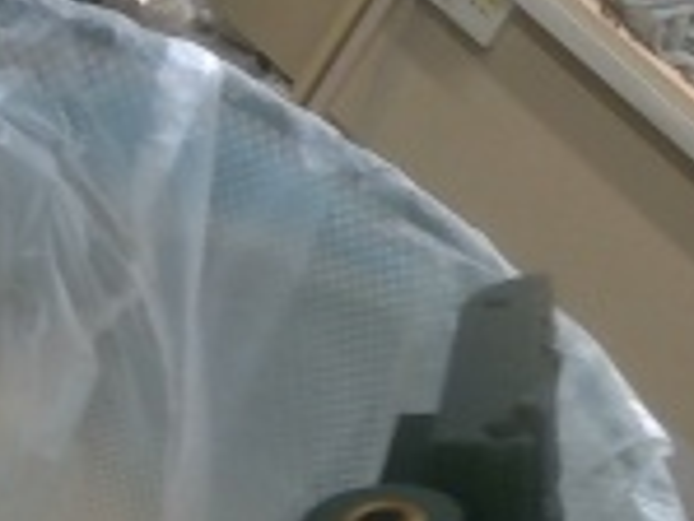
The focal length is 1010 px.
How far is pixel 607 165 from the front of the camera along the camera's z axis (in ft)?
4.768

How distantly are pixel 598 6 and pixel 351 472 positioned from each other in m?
1.280

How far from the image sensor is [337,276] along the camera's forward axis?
0.904 feet

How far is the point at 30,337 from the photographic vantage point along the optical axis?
27.6 centimetres

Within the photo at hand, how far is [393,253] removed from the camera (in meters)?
0.271

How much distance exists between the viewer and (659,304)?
146.6cm

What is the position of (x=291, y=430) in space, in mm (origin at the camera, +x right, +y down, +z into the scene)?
(-14, 47, 287)

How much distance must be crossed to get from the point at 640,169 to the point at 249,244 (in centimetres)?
124.4

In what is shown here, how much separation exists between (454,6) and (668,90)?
1.153 ft

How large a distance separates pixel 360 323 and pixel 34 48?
102mm

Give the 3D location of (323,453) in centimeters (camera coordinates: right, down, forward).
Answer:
(-0.5, 5.4, 28.6)

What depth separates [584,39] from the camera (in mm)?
1391

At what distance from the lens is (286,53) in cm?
169.2

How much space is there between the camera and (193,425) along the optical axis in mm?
287

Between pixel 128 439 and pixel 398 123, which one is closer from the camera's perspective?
pixel 128 439

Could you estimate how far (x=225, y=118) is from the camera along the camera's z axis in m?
0.268

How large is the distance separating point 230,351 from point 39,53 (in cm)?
8.8

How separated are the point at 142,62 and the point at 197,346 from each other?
0.248ft

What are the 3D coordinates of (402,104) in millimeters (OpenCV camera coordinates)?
(93, -244, 1610)

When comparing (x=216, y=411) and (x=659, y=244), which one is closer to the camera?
(x=216, y=411)
